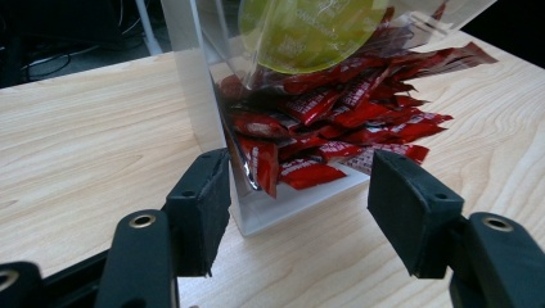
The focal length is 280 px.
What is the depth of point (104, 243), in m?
0.203
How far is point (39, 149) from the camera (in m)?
0.258
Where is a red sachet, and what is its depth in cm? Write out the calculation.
Position in the image: (305, 173)
Edges: (279, 179), (329, 166)
Size in the image = sqrt((329 - 279)**2 + (179 - 166)**2) = 52 px
True size ~ 2.5 cm
Distance = focal length * true size / size in the image = 280 * 2.5 / 52 = 13.5 cm
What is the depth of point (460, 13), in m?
0.130
